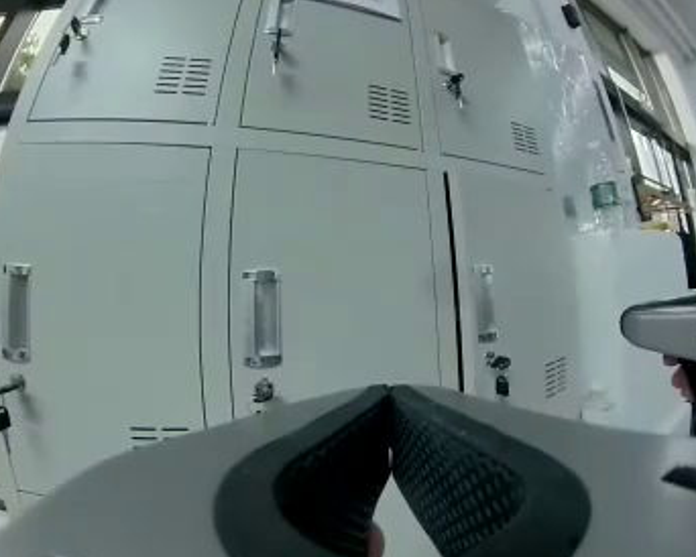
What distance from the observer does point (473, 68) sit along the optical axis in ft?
1.519

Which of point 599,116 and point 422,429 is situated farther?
point 599,116

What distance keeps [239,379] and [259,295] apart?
9.4 centimetres

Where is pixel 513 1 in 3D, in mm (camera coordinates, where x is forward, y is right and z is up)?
(1237, 970, 1661)

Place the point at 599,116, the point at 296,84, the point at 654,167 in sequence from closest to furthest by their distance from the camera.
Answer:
the point at 296,84, the point at 599,116, the point at 654,167

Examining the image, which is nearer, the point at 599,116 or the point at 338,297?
the point at 338,297

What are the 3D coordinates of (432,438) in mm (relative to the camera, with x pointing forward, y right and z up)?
(82, 23, -46)

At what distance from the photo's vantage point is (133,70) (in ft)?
0.996

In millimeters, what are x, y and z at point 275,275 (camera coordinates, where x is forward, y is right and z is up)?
(347, -82, 3)

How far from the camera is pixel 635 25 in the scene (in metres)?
2.553

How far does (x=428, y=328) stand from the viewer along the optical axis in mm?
397

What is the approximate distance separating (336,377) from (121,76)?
46.4 cm

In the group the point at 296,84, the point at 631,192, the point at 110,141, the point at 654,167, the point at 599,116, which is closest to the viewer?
the point at 110,141

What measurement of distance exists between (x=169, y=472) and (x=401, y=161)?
1.368ft

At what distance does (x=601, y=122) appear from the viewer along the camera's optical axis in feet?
2.212

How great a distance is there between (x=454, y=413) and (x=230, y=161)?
1.155ft

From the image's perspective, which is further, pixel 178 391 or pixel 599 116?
pixel 599 116

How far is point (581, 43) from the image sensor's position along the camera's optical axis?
142.8 cm

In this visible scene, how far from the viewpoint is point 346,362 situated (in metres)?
0.363

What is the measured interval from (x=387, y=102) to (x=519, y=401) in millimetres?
502

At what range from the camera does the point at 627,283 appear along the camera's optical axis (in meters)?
0.453

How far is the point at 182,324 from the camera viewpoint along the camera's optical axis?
0.315 m

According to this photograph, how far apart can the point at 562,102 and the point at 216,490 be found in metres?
0.949
